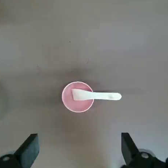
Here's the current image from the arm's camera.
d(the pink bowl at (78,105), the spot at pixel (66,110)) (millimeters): 73
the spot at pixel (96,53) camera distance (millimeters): 543
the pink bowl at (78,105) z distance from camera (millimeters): 559
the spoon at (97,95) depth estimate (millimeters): 503
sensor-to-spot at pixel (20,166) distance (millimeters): 100
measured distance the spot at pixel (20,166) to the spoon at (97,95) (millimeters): 413
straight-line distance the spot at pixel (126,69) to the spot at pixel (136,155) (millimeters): 480
